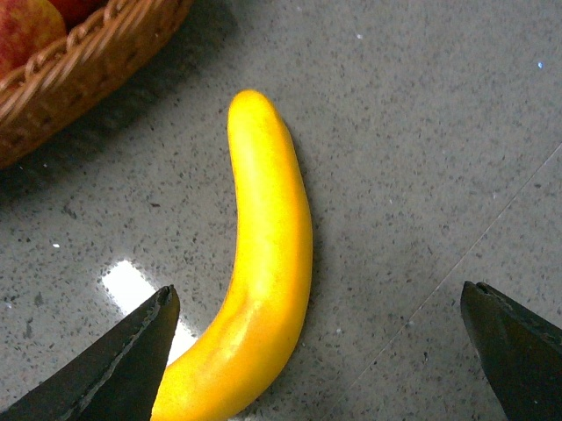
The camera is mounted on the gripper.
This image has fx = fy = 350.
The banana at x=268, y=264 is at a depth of 16.1 centimetres.
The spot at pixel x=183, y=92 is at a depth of 23.7 centimetres.
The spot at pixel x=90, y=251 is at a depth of 20.3 centimetres.
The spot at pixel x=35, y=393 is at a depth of 6.1 centimetres.
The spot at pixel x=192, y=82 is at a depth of 24.0 centimetres.
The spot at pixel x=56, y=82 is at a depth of 16.2 centimetres.
